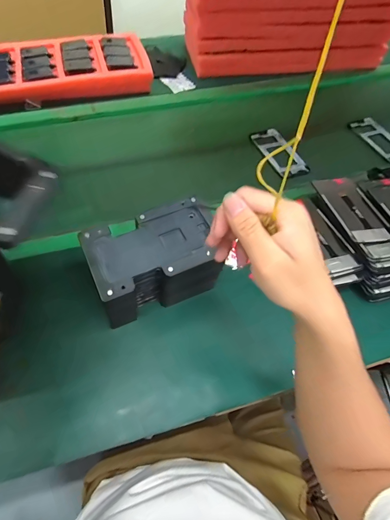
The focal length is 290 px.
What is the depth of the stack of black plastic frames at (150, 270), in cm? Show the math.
Edges: (85, 257), (214, 210)
Actual size ≈ 21.0 cm
Size in pixels = √((214 - 85)² + (257 - 210)²) = 137 px
Distance from the camera = focal length · actual size / size in pixels = 290 · 21.0 / 137 = 44.5 cm
